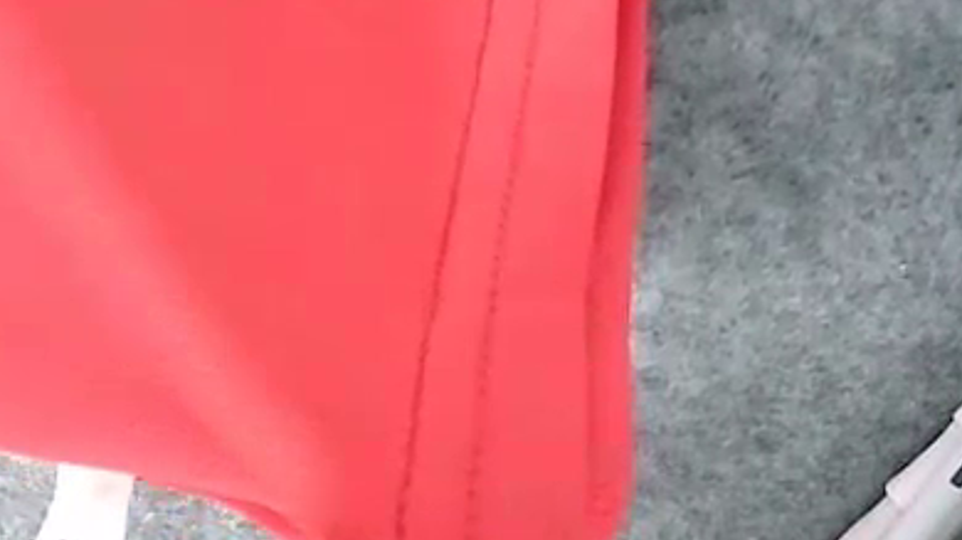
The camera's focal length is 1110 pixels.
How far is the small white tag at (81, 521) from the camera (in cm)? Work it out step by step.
Actual size ≈ 1.5 cm
Edges: (45, 516), (125, 529)
Size in the image = √((125 - 45)² + (529 - 516)²) = 81 px
Distance from the camera = focal length × actual size / size in the image = 1110 × 1.5 / 81 = 20.6 cm
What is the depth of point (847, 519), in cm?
21.3
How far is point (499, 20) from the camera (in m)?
0.148
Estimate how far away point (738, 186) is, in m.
0.187
